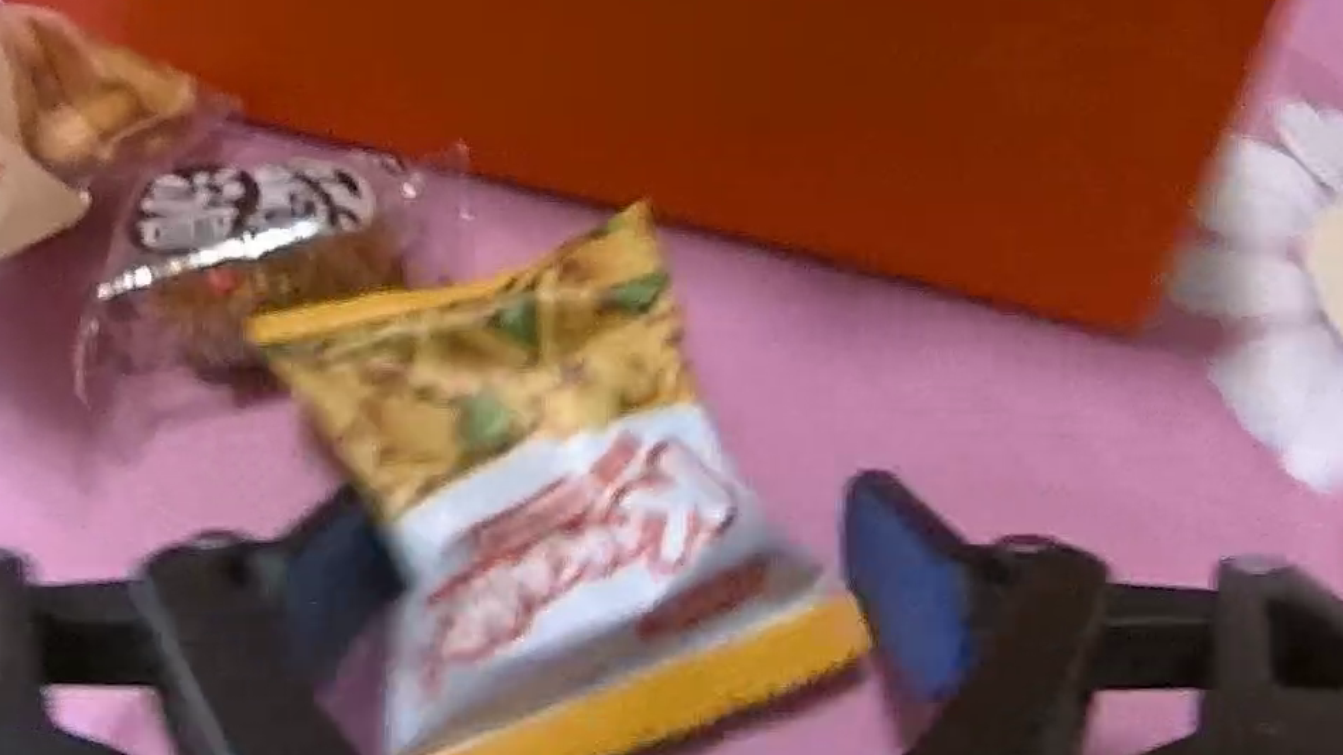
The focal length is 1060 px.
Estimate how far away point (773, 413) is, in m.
0.18
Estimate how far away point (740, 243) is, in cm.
20.8
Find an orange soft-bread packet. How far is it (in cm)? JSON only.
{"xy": [604, 593], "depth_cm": 12.6}
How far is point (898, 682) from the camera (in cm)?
14.3
